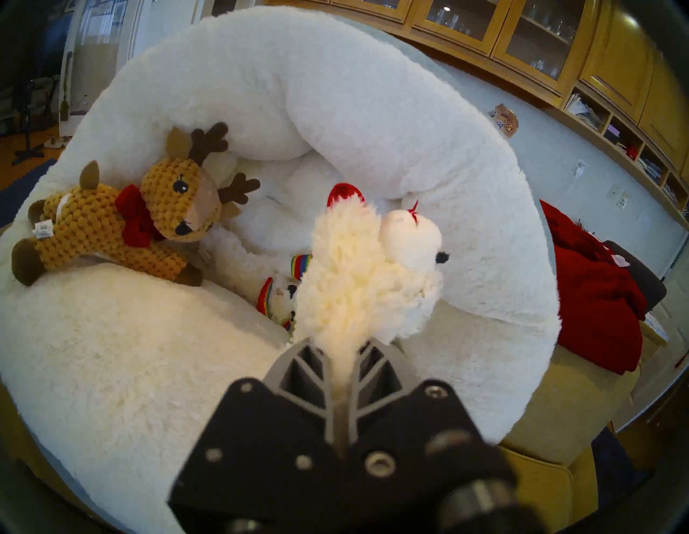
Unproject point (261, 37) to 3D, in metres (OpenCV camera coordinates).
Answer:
(-0.056, -0.162, 0.162)

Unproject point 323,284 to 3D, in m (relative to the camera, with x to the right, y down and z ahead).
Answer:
(-0.008, 0.009, 0.118)

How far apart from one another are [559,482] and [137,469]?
603mm

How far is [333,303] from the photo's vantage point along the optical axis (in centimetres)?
11.3

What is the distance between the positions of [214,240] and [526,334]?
31.7cm

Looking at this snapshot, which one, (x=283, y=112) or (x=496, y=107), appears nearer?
(x=283, y=112)

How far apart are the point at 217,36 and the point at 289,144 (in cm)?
10.9

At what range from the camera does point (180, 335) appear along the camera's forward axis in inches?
6.23

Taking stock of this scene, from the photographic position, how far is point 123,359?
0.13 metres

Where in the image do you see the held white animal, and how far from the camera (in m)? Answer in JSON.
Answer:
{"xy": [358, 283], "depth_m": 0.115}

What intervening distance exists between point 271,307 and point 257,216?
0.12 metres

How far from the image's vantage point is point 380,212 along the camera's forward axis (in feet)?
0.99

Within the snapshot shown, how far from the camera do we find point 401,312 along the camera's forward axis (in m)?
0.12

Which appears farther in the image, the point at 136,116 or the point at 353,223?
the point at 136,116

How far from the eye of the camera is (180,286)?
0.674 ft

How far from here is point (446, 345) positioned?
24.0cm

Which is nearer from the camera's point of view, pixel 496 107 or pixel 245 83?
pixel 245 83

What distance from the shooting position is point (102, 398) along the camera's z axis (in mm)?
115
